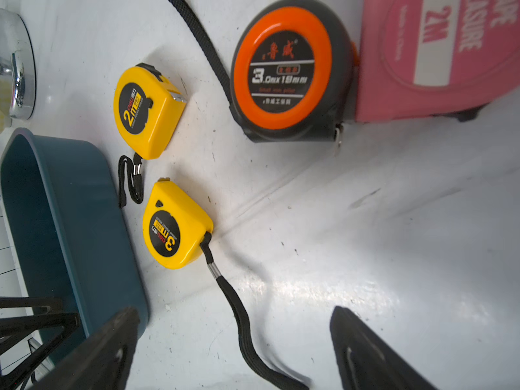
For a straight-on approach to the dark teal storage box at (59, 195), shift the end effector 15.5 cm to the left and 0.2 cm up.
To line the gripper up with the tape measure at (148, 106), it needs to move 6.4 cm to the left.
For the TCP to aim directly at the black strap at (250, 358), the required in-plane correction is 1.1 cm to the right and 8.0 cm down.
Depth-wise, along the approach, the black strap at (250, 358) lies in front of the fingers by 2.9 cm.
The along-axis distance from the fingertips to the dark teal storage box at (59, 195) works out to 10.8 cm.
